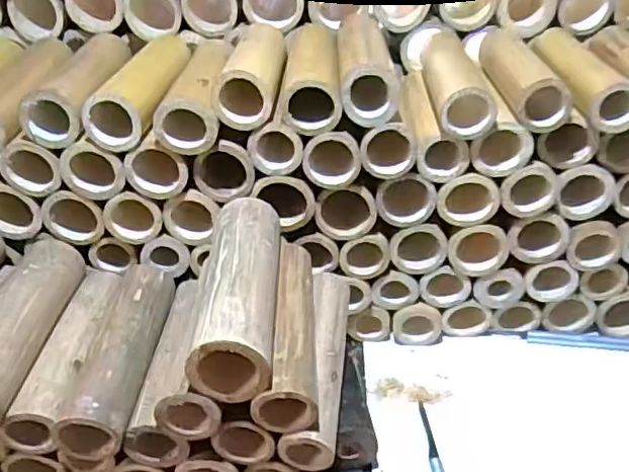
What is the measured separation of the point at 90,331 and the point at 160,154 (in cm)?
16.7

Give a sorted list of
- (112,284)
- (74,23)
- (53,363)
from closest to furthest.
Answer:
(53,363) < (112,284) < (74,23)

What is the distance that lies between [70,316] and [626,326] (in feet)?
1.843

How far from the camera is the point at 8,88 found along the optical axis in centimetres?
53.4

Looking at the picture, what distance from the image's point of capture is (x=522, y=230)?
57.3 centimetres

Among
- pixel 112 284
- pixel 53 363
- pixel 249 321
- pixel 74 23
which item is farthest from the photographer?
pixel 74 23

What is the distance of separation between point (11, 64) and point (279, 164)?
30.0 centimetres

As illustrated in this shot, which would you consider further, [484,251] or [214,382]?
[484,251]

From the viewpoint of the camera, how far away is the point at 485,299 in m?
0.612

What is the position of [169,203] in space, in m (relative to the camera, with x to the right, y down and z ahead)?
(-0.133, -0.030, 0.546)

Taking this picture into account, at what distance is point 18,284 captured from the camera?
50.8 centimetres

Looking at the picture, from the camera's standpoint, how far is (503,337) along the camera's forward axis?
643mm

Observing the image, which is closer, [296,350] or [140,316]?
[296,350]

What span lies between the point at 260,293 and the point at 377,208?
165 mm

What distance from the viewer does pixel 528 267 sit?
597 mm

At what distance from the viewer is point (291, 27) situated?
639mm

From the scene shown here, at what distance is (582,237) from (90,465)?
494 millimetres

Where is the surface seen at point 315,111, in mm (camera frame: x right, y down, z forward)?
(0, -106, 508)

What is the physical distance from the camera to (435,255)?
593mm

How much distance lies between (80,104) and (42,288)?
0.532ft

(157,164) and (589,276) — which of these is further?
(589,276)

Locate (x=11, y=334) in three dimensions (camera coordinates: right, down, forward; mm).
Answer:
(-237, 77, 465)

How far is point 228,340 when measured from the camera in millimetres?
392
